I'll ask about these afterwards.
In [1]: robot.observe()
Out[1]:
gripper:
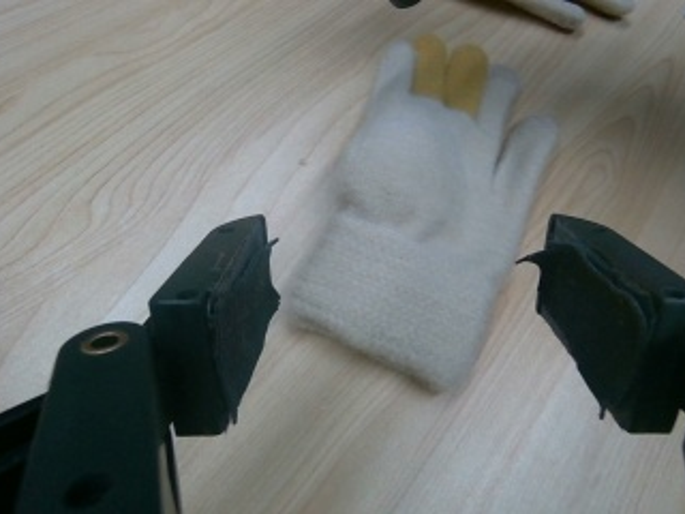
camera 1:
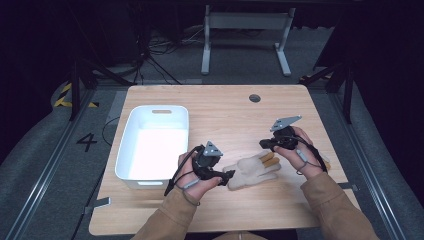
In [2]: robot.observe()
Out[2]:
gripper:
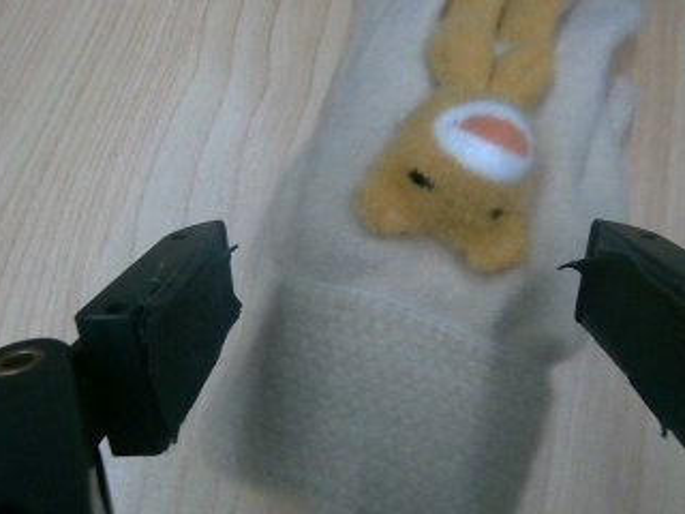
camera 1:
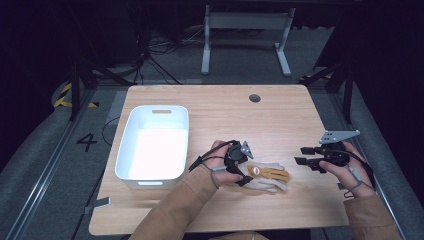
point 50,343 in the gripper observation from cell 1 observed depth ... 6.8 inches
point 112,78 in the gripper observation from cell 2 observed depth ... 6.8 inches
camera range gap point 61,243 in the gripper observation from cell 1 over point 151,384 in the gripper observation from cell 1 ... 5.0 inches
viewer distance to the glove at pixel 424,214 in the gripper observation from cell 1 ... 7.8 inches
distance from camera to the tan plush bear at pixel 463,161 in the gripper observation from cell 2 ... 3.7 inches
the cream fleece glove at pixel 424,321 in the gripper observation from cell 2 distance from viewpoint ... 3.9 inches
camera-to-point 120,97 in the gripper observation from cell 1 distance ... 9.0 inches
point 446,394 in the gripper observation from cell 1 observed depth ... 7.0 inches
